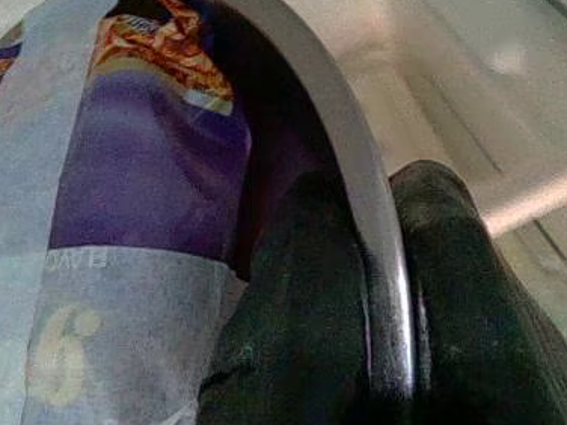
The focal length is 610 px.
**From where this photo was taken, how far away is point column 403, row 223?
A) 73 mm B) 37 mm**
A

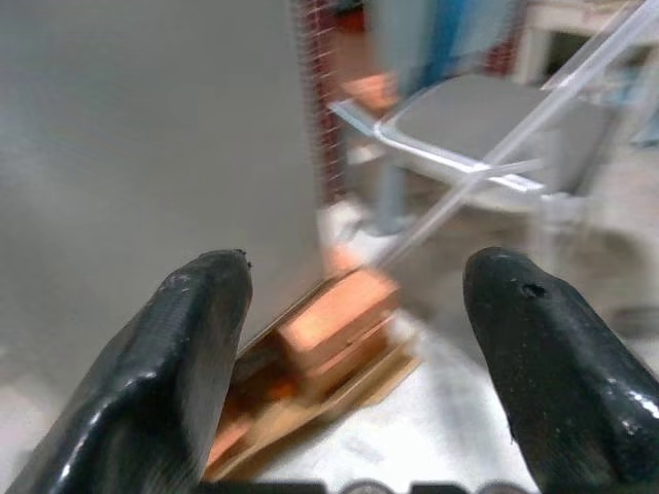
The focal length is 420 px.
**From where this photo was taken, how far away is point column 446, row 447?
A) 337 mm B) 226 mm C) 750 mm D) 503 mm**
C

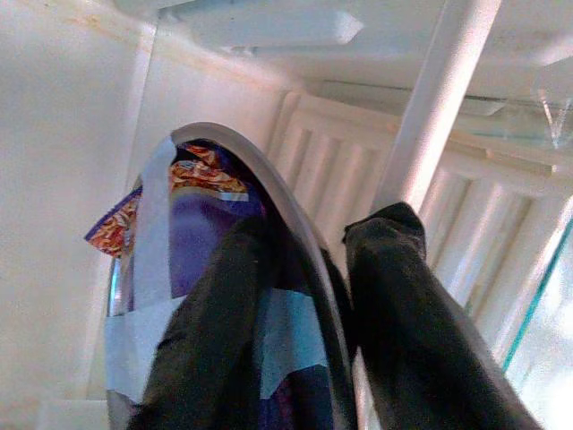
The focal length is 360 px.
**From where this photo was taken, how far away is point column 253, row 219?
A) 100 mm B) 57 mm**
A

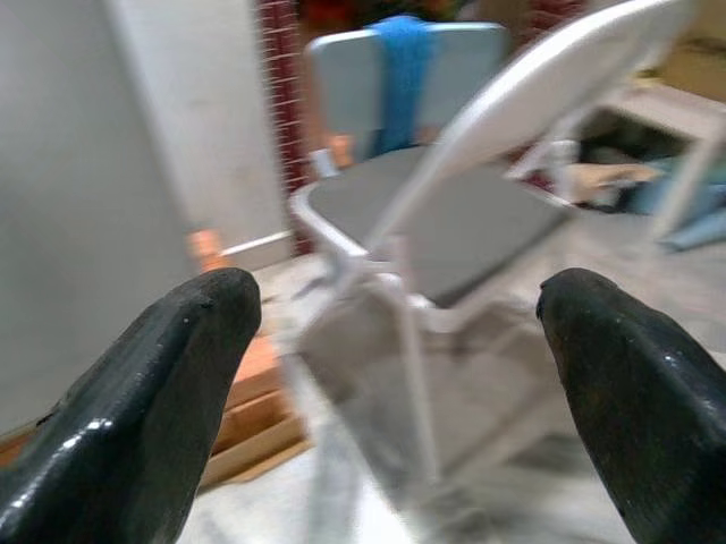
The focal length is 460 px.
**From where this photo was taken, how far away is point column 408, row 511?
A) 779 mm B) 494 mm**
A

